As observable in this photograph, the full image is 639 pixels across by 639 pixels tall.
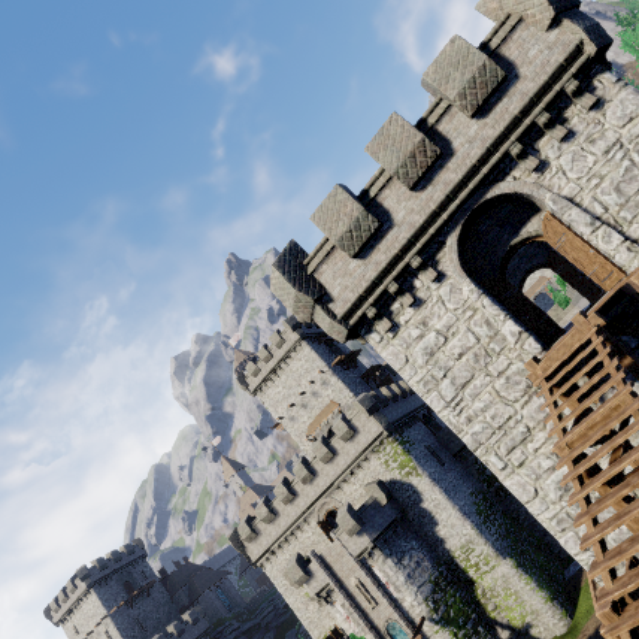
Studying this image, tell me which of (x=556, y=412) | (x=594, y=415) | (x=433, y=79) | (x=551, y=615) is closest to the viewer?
(x=594, y=415)

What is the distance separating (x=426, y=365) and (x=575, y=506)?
5299 millimetres

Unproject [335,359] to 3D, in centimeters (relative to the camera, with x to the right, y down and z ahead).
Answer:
(224, 490, 5997)

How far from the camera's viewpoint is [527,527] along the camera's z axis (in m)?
43.3

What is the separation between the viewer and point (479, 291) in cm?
1284

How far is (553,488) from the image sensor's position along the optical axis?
12.1 metres

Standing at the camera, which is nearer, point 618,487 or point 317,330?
point 618,487

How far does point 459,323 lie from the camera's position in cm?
1329

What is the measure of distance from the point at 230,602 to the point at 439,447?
2122 inches

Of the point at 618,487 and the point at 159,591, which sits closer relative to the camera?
the point at 618,487

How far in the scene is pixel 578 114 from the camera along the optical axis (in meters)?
11.9

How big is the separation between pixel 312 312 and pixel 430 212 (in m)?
4.75

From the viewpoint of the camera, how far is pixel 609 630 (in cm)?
559

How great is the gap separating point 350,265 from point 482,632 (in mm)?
36154

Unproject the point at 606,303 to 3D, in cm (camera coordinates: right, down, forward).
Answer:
(708, -39, 1110)

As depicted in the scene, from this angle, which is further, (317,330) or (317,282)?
(317,330)

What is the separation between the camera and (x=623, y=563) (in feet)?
37.2

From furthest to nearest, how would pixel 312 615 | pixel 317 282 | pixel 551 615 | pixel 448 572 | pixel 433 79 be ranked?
pixel 312 615 > pixel 448 572 > pixel 551 615 > pixel 317 282 > pixel 433 79

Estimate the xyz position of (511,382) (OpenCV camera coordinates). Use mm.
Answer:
(5272, 1722, 12612)

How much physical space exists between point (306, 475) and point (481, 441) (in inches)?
1352

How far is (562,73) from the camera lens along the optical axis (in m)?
11.7

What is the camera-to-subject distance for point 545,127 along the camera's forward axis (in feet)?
39.6

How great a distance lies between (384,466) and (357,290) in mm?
31699
